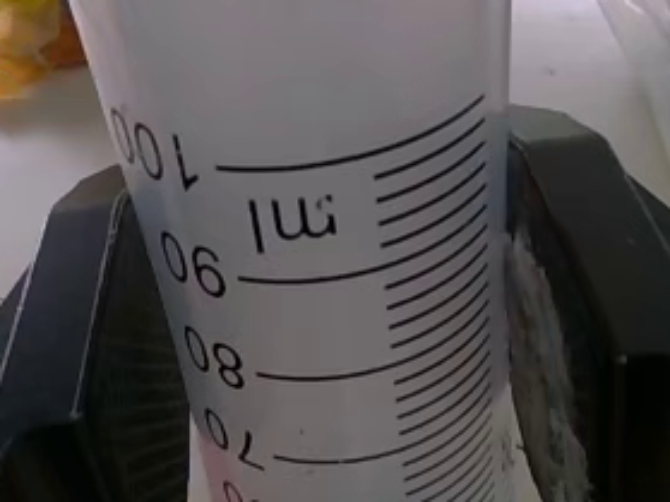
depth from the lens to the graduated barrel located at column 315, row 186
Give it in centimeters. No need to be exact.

Approximately 7 centimeters.

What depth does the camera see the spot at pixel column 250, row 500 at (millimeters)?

The spot at pixel column 250, row 500 sits about 91 millimeters away.

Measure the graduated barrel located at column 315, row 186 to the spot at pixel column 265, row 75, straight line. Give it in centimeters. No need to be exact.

Roughly 1 centimeter.

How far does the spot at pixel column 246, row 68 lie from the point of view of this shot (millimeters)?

Roughly 65 millimeters from the viewpoint.

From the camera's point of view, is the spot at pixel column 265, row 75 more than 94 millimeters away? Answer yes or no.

No

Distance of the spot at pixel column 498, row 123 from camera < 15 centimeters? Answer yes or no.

Yes

